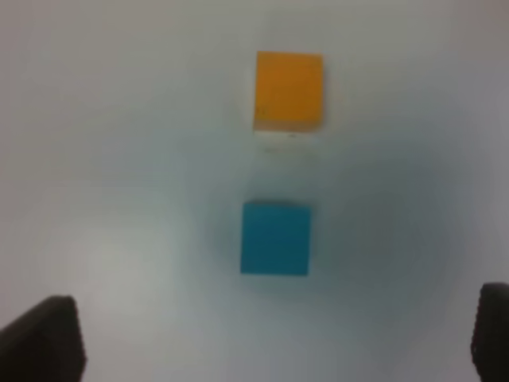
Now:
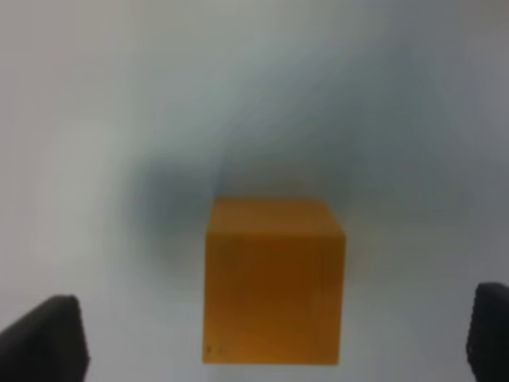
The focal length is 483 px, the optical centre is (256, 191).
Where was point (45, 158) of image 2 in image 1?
[169, 51]
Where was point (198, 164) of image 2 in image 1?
[245, 58]
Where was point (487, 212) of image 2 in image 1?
[395, 88]
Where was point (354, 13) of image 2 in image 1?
out of view
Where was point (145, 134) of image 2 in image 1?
[219, 41]
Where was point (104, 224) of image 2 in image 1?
[195, 86]
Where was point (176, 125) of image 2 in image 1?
[235, 38]
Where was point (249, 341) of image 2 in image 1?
[274, 108]
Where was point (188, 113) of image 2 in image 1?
[241, 32]
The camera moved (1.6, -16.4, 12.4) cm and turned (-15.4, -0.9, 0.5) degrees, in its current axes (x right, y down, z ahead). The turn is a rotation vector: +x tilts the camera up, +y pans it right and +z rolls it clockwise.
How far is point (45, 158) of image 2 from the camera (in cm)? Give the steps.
Same point in image 1: (169, 51)
Lens distortion: small
With the camera's turn undone = (169, 51) rotated by (15.4, 0.9, -0.5) degrees = (164, -104)
Parallax in y = -104 - 158 = -262 px
Pixels from centre = -104 - 191 = -295 px
Depth = (focal length × move down - pixels from centre × move ahead) / parallax = (483 × (-16.4) - (-295) × 12.4) / (-262) = (-7921.2 - (-3658)) / (-262) = -4263.2 / (-262) = 16.3 cm
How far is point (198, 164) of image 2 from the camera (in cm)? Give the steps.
Same point in image 1: (245, 58)
Lens distortion: small
With the camera's turn undone = (245, 58) rotated by (15.4, 0.9, -0.5) degrees = (250, -97)
Parallax in y = -97 - 164 = -261 px
Pixels from centre = -97 - 191 = -288 px
Depth = (focal length × move down - pixels from centre × move ahead) / parallax = (483 × (-16.4) - (-288) × 12.4) / (-261) = (-7921.2 - (-3571.2)) / (-261) = -4350 / (-261) = 16.7 cm
